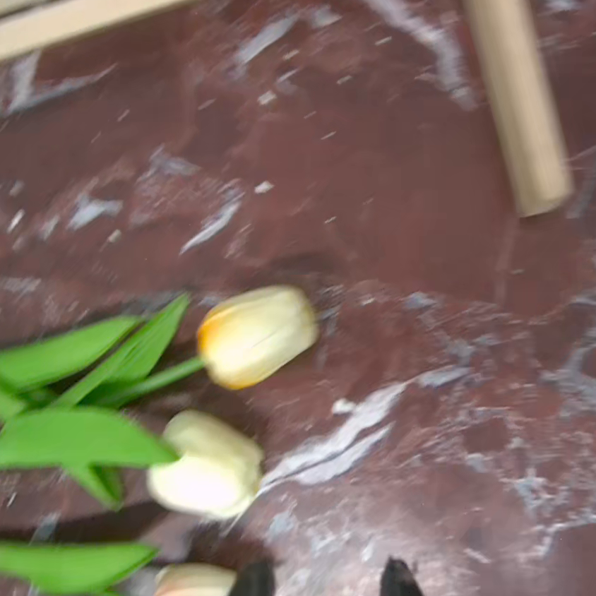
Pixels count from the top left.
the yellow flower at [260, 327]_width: 3.1 centimeters
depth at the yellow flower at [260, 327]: 18.4 centimeters
